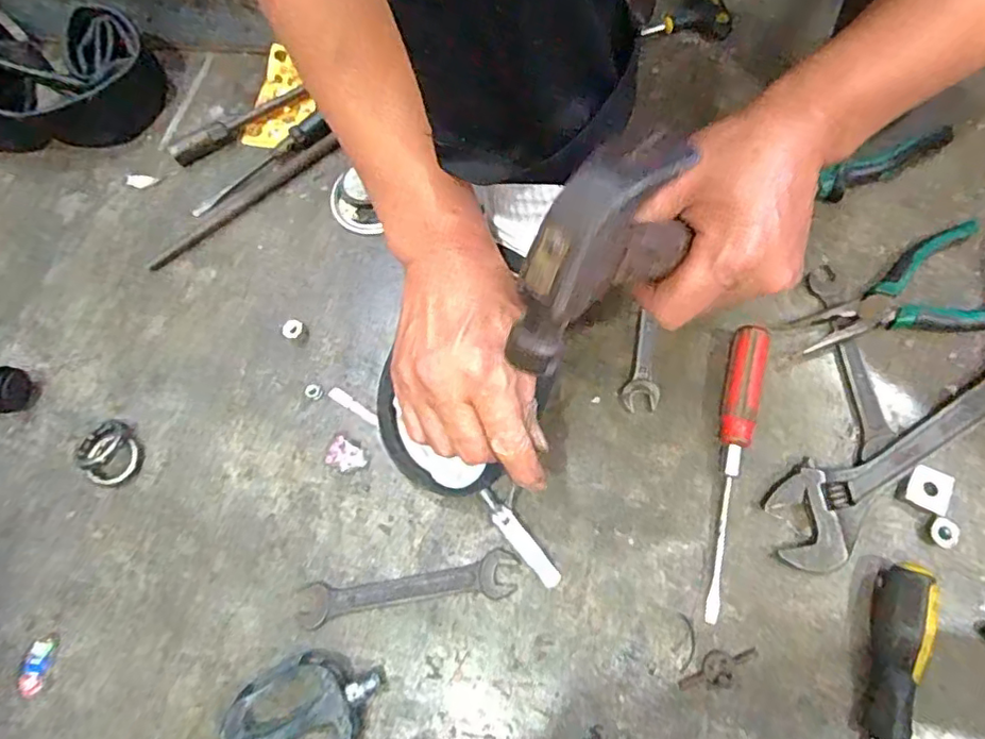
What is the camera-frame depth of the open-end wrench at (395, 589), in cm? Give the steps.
Edges: (306, 604), (521, 562)
Real span across the line of sight ≈ 14.5 cm
Apparent span = √((521 − 306)² + (604 − 562)²) = 219 px
Focal length ≈ 620 px
Depth = focal length × real span / apparent span = 620 × 14.5 / 219 = 41.1 cm
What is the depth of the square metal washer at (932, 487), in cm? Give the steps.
Edges: (906, 481), (951, 500)
Real span across the line of sight ≈ 3.3 cm
Apparent span = √((951 − 906)² + (500 − 481)²) = 49 px
Depth = focal length × real span / apparent span = 620 × 3.3 / 49 = 41.8 cm
